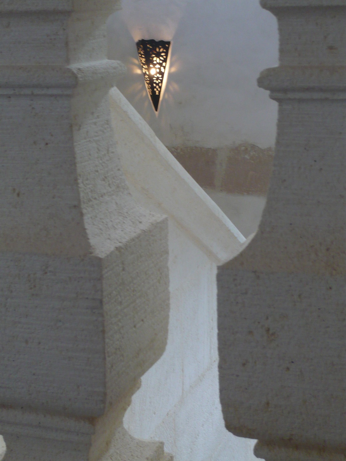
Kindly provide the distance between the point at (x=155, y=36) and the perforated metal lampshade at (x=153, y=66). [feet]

0.6

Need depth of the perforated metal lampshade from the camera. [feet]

14.2

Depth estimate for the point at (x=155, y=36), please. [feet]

14.4

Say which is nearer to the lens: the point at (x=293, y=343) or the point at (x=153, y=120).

point at (x=293, y=343)

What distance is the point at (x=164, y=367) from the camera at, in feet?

8.3

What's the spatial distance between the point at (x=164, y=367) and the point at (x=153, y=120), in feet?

7.6

